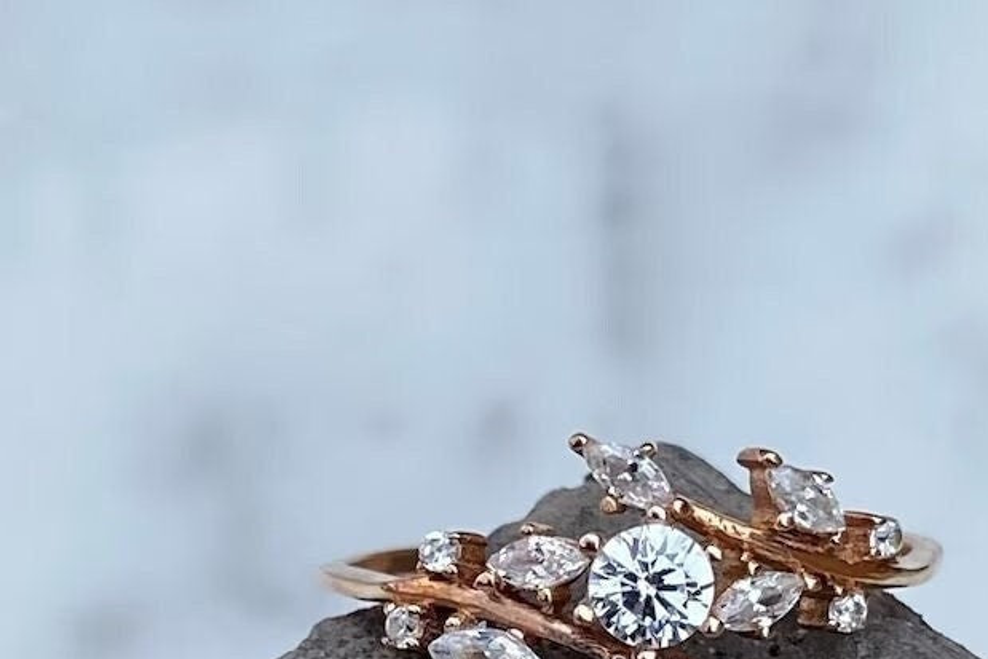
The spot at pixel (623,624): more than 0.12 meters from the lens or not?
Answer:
No.
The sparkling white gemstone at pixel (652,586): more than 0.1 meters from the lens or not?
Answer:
No.
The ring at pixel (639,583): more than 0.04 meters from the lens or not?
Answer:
Yes.
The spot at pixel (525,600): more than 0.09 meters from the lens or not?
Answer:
No.
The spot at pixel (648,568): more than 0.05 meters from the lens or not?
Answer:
Yes.
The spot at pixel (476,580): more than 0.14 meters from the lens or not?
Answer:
No.
